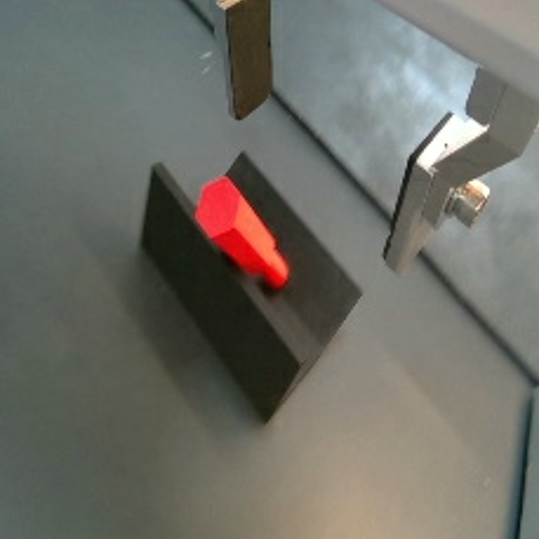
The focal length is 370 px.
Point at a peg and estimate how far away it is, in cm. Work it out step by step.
Pixel: (241, 231)
Opposite edges: (223, 251), (263, 221)
Size in the image = √((263 − 223)² + (251 − 221)²) = 50 px
True size ≈ 2.5 cm
Distance from the camera = focal length × true size / size in the image = 370 × 2.5 / 50 = 18.5 cm
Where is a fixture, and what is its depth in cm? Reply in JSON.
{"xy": [236, 314], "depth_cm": 19.8}
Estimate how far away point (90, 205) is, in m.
0.24
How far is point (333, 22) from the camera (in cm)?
43.7
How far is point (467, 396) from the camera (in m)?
0.29
